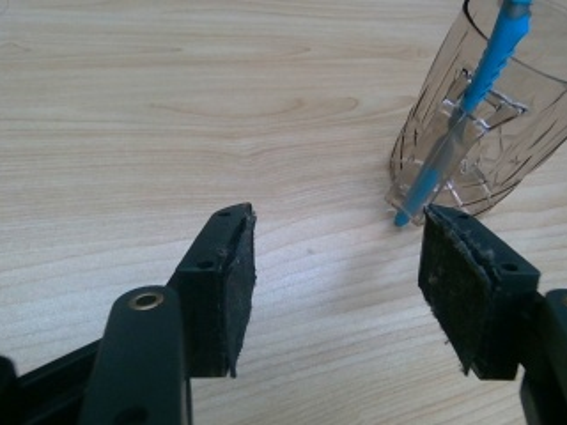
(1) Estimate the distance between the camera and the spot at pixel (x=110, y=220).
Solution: 19.1 centimetres.
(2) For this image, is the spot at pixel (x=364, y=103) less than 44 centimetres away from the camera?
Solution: Yes.
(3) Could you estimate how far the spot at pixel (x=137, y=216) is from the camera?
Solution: 19.4 centimetres.
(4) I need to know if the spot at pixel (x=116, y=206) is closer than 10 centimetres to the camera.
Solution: No.
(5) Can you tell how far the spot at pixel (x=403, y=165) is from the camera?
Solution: 21.9 centimetres.
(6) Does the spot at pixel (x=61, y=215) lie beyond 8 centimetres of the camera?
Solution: Yes.
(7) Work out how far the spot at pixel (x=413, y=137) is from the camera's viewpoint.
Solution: 20.7 centimetres.
